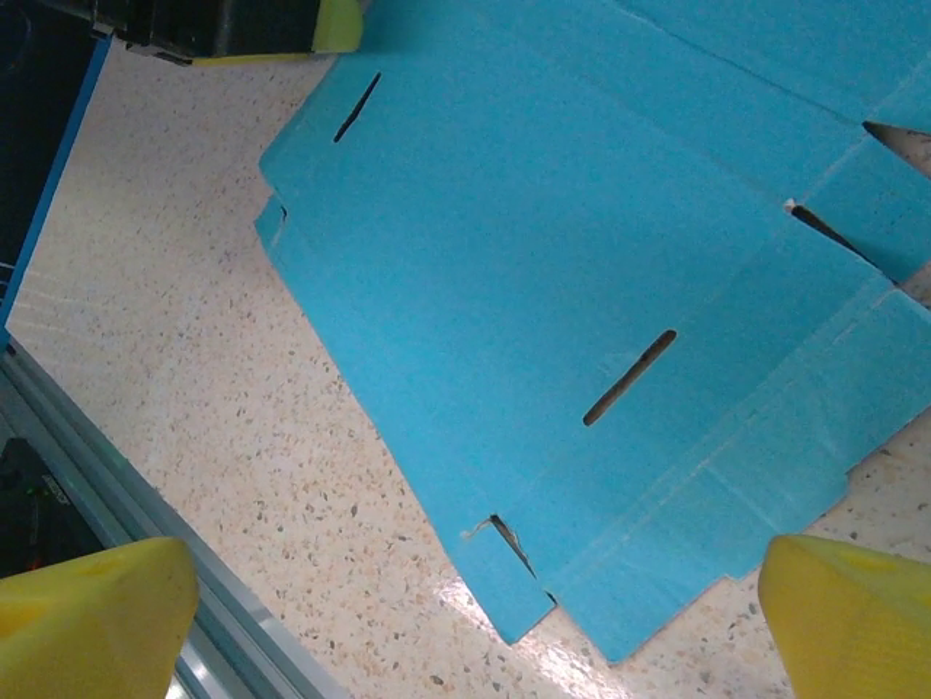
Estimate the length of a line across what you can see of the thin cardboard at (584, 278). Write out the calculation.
Actual size ≈ 19.7 cm
Opposite edges: (367, 410), (856, 114)
Size in the image = sqrt((856 - 367)^2 + (410 - 114)^2) = 572 px
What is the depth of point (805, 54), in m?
0.169
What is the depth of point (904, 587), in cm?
7.1
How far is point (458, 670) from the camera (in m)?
0.197
